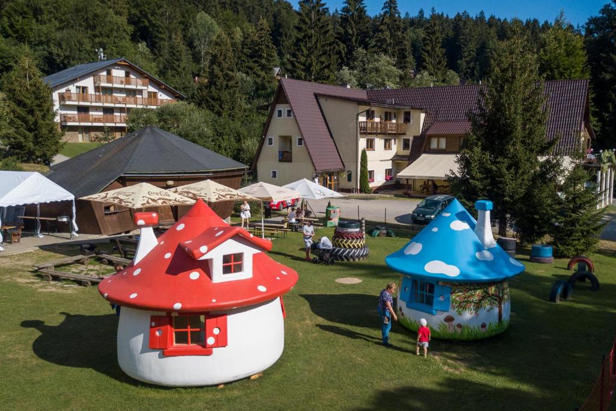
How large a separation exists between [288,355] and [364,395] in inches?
95.9

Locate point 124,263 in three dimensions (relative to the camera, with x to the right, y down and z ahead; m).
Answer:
(-6.72, 2.14, 18.78)

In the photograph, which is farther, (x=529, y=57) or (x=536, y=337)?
(x=529, y=57)

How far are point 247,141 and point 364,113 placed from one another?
43.7 ft

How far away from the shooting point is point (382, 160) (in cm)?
4775

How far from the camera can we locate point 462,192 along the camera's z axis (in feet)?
87.8

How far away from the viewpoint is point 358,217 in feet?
103

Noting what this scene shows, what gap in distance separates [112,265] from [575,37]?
58.4m

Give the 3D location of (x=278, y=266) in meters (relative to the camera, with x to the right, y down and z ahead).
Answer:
(-0.68, 1.42, 11.98)

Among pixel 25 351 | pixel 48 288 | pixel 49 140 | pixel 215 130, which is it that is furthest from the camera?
pixel 215 130

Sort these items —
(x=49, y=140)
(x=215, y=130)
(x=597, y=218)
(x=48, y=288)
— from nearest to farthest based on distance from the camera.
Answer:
(x=48, y=288), (x=597, y=218), (x=49, y=140), (x=215, y=130)

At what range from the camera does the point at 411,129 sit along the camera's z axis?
48781 mm

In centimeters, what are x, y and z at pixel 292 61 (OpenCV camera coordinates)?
(-211, -1981, 7025)

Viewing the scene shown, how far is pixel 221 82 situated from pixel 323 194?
39973 millimetres

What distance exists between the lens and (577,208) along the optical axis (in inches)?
931

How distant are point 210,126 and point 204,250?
136 feet

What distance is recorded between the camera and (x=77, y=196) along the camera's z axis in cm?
2497

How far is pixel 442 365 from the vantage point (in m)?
11.7

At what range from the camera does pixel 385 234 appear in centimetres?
2719

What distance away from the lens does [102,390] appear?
399 inches

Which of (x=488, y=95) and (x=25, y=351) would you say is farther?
(x=488, y=95)

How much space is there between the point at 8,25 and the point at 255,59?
1406 inches

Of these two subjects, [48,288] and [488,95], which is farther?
[488,95]
